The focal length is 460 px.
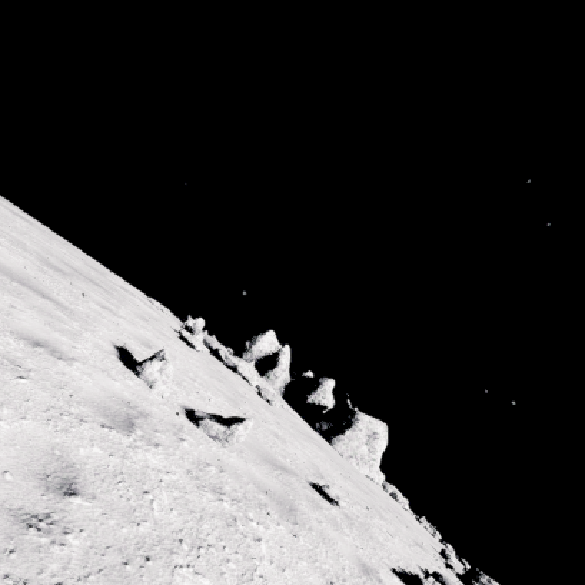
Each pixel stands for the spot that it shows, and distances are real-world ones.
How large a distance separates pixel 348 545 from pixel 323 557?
1.21m

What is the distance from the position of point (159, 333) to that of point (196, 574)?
8.28 meters

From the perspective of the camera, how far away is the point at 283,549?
3.60 meters

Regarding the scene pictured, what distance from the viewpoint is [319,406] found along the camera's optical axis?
77.8 feet

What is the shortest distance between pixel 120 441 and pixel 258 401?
9.49 meters

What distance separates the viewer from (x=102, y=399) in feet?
12.6

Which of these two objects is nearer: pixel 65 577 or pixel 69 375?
pixel 65 577

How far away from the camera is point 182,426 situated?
4.84m

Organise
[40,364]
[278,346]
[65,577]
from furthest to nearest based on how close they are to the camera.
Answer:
[278,346], [40,364], [65,577]

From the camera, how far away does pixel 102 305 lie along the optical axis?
8.28 meters

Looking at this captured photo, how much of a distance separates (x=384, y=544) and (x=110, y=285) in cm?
901

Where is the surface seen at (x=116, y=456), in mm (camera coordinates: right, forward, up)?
(-1238, 3008, -1165)

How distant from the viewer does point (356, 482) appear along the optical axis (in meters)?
12.0

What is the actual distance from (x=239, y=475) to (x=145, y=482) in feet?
6.25

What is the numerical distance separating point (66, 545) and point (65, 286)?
629 cm

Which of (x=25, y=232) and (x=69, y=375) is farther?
(x=25, y=232)

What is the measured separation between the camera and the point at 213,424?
525cm

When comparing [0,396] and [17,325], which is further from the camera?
[17,325]

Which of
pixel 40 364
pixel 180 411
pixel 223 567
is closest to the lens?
pixel 223 567

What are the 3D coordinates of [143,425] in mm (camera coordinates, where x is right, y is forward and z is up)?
(-1372, 3996, -1240)

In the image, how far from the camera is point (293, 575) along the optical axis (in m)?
3.26

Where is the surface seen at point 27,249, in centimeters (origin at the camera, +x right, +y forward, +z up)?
(-467, 796, 70)

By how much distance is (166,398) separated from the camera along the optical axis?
5.50 metres
